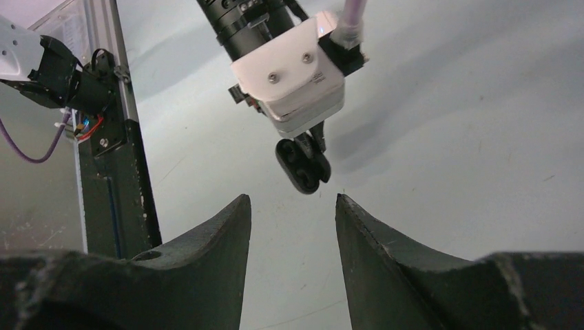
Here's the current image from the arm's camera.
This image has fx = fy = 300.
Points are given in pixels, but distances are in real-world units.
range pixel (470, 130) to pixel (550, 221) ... 11.5 cm
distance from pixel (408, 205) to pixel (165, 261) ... 30.7 cm
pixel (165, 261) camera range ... 6.6 cm
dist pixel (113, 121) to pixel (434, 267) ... 56.5 cm
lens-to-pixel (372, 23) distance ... 39.3 cm
